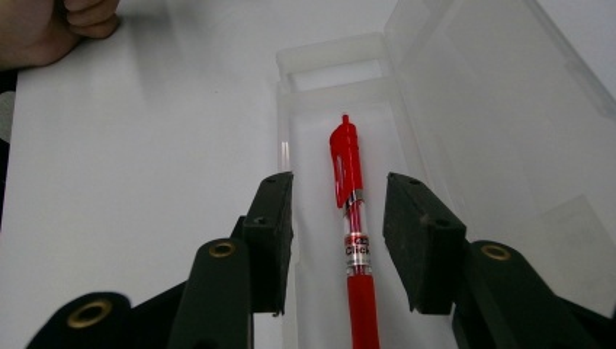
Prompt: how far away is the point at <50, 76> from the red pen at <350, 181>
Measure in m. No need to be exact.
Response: 0.30 metres

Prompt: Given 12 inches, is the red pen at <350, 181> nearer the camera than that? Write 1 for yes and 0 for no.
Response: 1

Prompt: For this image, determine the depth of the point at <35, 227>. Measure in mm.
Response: 198 millimetres

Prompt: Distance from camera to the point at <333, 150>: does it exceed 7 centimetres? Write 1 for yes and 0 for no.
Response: 1

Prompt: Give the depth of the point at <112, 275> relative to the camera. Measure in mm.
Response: 172 millimetres

